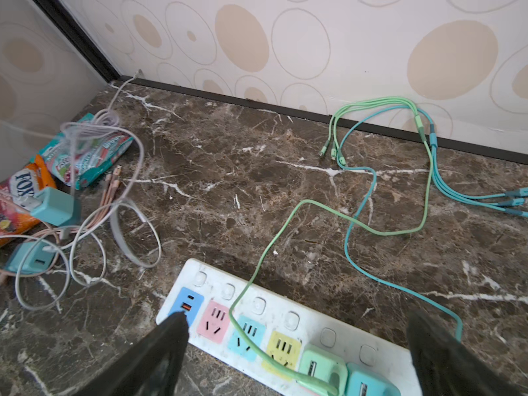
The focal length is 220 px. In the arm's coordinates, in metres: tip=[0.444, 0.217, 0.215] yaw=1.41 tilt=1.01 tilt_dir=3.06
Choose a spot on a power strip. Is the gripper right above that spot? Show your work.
Power strip: pixel (274, 319)
Where the gripper would land: (314, 330)
Offset right in the picture ≈ -0.045 m
Offset up in the picture ≈ 0.010 m
Picture right, in the arm's axes = (cos(yaw), sin(yaw)) = (cos(1.41), sin(1.41)) = (0.160, 0.987)
Picture up, in the arm's axes = (-sin(yaw), cos(yaw)) = (-0.987, 0.160)
Move = offset right × picture right + offset up × picture up = -0.045 × (0.160, 0.987) + 0.010 × (-0.987, 0.160) = (-0.017, -0.043) m
New position = tip + move = (0.444, 0.217) + (-0.017, -0.043) = (0.427, 0.174) m
Distance to move = √((-0.017)² + (-0.043)²) = 0.046 m
Lined up (within 0.02 m)? 0.046 ≥ 0.02, so no
